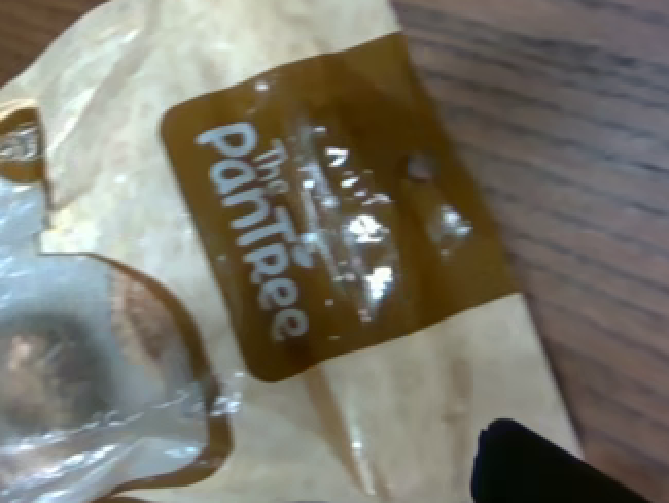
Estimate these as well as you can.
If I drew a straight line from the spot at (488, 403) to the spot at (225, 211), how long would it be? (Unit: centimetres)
About 7.9 centimetres apart.
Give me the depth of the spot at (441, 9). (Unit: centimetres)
It's 16.9 centimetres away.
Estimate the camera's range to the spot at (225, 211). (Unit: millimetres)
Approximately 168 millimetres.
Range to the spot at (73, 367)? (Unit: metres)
I'd estimate 0.174 metres.
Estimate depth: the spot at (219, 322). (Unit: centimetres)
Close to 17.1 centimetres.
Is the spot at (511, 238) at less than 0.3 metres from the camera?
Yes
